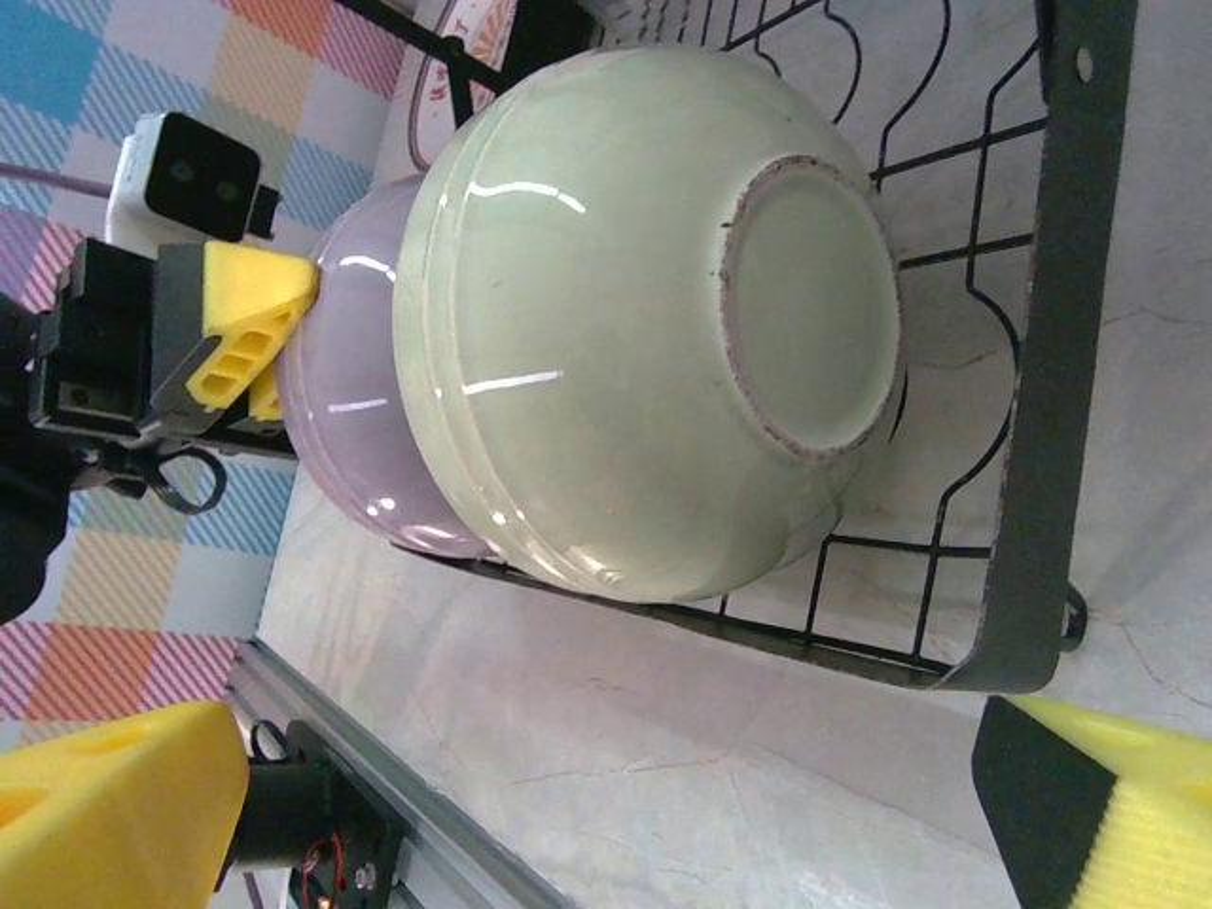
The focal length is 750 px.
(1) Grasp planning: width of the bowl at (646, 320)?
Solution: Looks like 12.4cm.
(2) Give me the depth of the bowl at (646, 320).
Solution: Roughly 15.3cm from the viewpoint.
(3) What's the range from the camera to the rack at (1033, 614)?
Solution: 16.5cm, roughly.
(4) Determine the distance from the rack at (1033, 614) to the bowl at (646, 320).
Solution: Roughly 10.8cm in a straight line.
